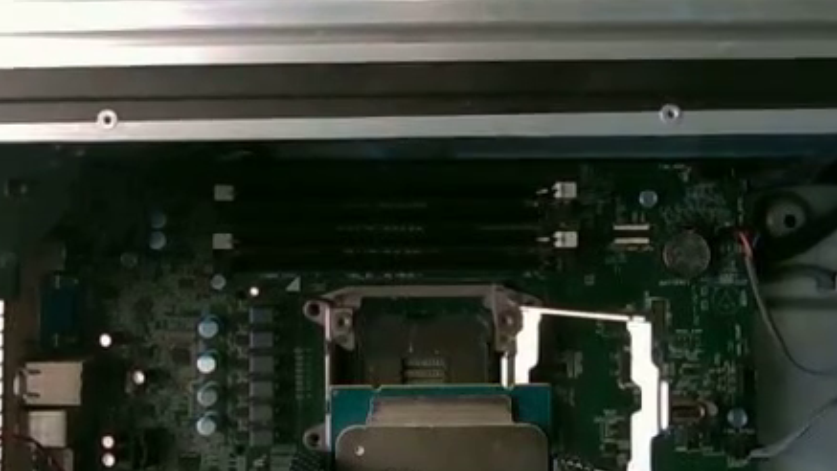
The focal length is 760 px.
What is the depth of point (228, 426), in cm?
32.4
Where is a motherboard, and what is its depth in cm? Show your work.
Pixel: (219, 291)
Edge pixels: (31, 352), (751, 364)
Apparent size = sqrt((751 - 31)**2 + (364 - 352)**2) = 720 px
True size ~ 30.6 cm
Distance = focal length * true size / apparent size = 760 * 30.6 / 720 = 32.3 cm
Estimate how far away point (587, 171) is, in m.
0.332
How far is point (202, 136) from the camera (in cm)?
18.5
